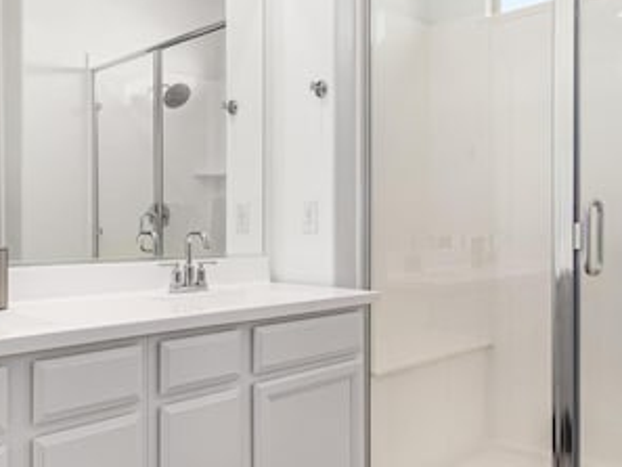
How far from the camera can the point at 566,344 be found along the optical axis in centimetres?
195

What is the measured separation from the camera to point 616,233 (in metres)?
2.37

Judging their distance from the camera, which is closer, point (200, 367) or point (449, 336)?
point (200, 367)

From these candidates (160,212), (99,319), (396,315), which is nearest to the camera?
(99,319)

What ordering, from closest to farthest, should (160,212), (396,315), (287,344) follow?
(287,344)
(160,212)
(396,315)

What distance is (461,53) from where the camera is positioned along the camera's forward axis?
2567 millimetres

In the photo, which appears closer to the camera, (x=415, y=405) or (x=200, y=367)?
(x=200, y=367)

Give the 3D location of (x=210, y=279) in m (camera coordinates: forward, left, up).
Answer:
(2.24, 0.36, -0.16)

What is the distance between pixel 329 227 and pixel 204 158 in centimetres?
52

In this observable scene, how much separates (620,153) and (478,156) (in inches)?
19.1

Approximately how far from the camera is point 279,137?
2.42 m

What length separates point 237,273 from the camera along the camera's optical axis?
2320 mm

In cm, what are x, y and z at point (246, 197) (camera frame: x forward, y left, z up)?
(237, 25, 14)

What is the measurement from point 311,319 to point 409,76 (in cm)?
119

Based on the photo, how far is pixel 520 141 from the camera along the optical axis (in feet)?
7.65

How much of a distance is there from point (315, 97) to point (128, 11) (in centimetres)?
72

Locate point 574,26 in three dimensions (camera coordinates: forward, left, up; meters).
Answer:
(1.94, -0.80, 0.63)

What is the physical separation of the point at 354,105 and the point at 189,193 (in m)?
0.70

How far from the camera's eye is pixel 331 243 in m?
2.28

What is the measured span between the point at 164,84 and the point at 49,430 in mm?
1258

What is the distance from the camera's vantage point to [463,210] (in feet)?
7.97

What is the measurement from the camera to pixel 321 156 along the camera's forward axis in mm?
2315

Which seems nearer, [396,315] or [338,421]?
[338,421]
